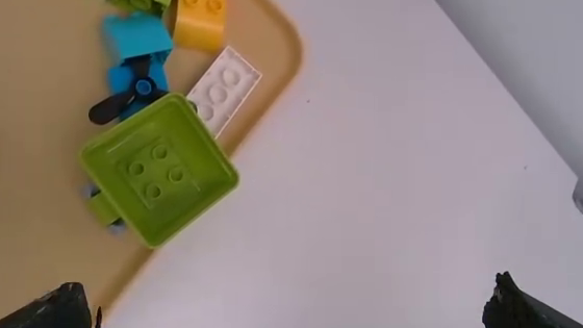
TCP to the orange block at (200, 6), side/vertical/depth components, in centimeters?
5.6 cm to the left / 4.6 cm up / 21.6 cm forward
Is the green square block at (157, 173) less than 32 cm from the gripper's fingertips? Reply YES or NO.
YES
From the gripper's perspective, how far above or below its aim is the wooden tray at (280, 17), in centimeters?
3.4 cm up
Side of the white studded block at (223, 93) with respect to the end effector: left or right?
left
what sideways move puts the gripper in line with the wooden tray, in centimeters?
0.3 cm to the left
